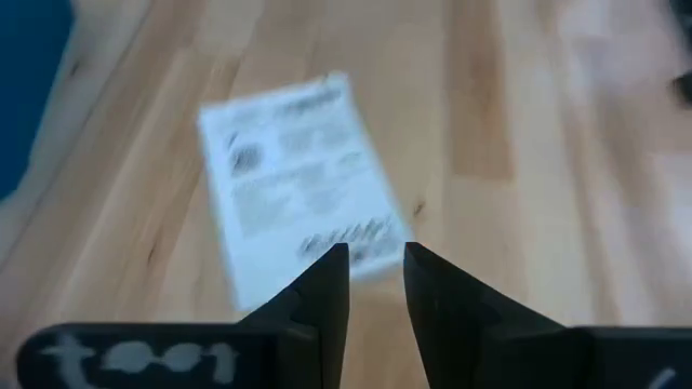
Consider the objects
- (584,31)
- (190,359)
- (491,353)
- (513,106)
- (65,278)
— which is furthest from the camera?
(584,31)

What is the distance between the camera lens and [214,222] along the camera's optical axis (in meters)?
0.186

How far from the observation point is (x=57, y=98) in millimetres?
218

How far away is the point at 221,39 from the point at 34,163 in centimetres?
14.0

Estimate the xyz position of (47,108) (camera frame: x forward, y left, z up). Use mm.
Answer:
(215, 187, 56)

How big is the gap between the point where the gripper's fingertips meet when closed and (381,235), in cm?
6.3

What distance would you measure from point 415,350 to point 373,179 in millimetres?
86

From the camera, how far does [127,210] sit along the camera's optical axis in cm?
18.7

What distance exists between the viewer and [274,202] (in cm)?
17.5

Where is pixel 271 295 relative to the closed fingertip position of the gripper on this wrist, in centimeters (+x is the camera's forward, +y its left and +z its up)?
(4.5, 4.4, -2.4)

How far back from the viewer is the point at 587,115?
23.7 cm

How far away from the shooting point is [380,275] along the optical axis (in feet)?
0.541

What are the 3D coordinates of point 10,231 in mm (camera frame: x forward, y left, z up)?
(178, 173, -17)

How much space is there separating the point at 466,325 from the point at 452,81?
214mm

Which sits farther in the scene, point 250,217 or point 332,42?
point 332,42

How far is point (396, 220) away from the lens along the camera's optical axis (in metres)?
0.177

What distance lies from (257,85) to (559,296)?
217 millimetres

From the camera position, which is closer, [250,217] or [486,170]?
[250,217]

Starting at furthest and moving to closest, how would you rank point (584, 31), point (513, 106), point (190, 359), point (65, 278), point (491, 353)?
point (584, 31) → point (513, 106) → point (65, 278) → point (491, 353) → point (190, 359)

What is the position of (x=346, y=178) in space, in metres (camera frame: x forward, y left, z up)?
(0.184, 0.001, 0.010)

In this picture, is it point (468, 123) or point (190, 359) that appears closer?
point (190, 359)

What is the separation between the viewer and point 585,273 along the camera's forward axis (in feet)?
0.605

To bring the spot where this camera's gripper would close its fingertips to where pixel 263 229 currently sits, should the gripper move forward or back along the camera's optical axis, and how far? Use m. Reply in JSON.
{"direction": "forward", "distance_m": 0.059}

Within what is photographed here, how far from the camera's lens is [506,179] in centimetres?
20.8

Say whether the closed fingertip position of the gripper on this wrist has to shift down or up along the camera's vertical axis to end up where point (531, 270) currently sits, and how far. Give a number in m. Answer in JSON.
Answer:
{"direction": "down", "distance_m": 0.019}

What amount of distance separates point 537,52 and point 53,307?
1.118 feet

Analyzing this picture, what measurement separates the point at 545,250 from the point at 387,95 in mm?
134
